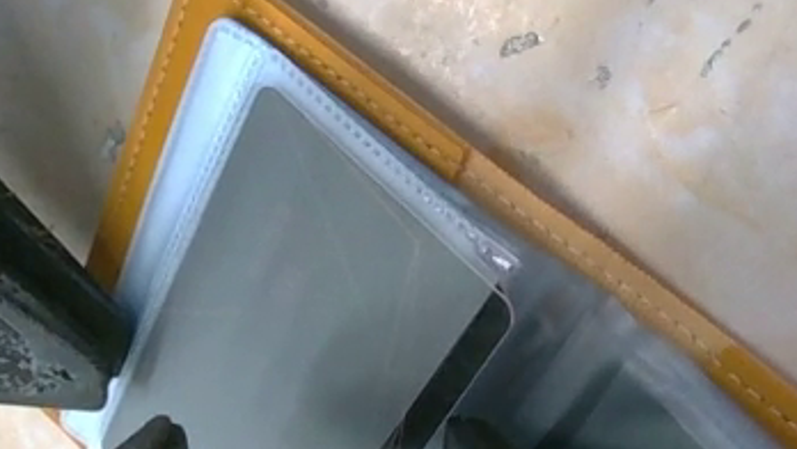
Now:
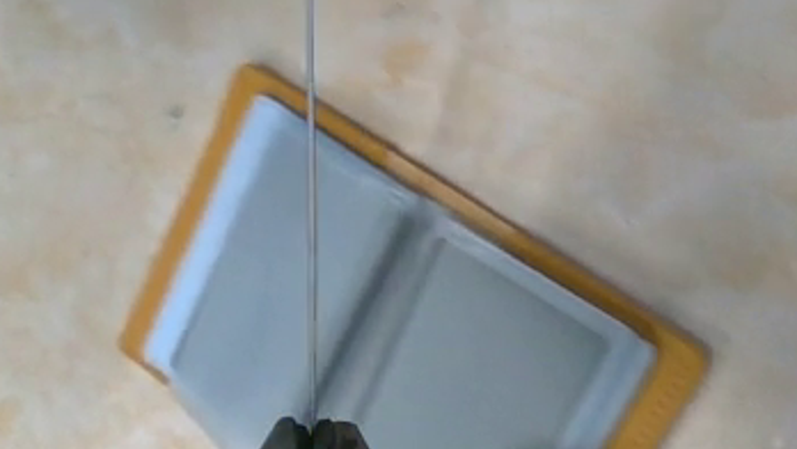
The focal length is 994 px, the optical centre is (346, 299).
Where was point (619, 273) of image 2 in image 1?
out of view
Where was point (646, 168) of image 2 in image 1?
out of view
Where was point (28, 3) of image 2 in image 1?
out of view
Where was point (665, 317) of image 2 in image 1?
out of view
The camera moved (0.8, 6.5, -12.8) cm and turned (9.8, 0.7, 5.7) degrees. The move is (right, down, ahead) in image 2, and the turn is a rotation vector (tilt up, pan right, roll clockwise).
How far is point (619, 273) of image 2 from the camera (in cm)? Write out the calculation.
Match in image 1: out of view, so can't triangulate
Depth by eye ≈ 24.2 cm
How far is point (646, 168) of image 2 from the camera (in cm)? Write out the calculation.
Match in image 1: out of view, so can't triangulate
Depth by eye ≈ 23.7 cm
